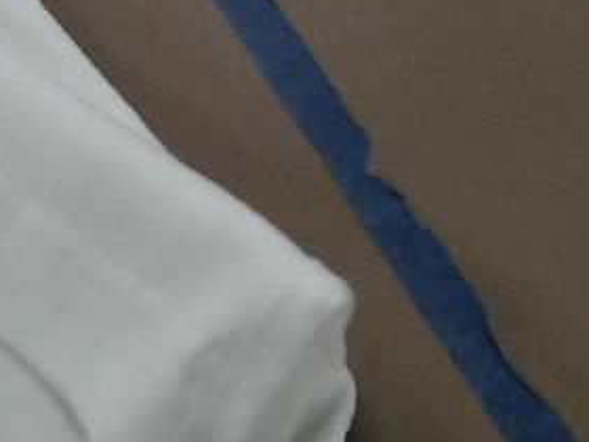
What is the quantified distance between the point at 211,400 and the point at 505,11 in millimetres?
84

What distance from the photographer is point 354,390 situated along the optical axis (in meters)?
0.163

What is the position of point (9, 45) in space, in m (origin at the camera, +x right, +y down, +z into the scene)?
(-0.053, -0.033, 0.176)

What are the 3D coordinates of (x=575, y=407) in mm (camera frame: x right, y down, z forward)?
(45, 29, 164)

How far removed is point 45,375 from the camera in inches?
6.49

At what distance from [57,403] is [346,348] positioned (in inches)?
1.93

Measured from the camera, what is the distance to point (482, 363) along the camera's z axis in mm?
166

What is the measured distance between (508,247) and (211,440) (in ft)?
0.192

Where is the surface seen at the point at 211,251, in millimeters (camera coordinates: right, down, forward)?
(-13, 5, 158)

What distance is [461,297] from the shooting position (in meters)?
0.168

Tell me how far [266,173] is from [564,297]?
53 mm

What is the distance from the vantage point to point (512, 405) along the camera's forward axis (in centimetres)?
16.5

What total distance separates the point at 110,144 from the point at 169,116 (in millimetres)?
14

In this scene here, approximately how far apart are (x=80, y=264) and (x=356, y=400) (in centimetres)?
5.1

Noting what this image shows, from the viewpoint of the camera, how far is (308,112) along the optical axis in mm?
174

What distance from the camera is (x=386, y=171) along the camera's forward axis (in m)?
0.170

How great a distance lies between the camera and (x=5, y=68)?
0.172m

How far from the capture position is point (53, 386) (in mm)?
164
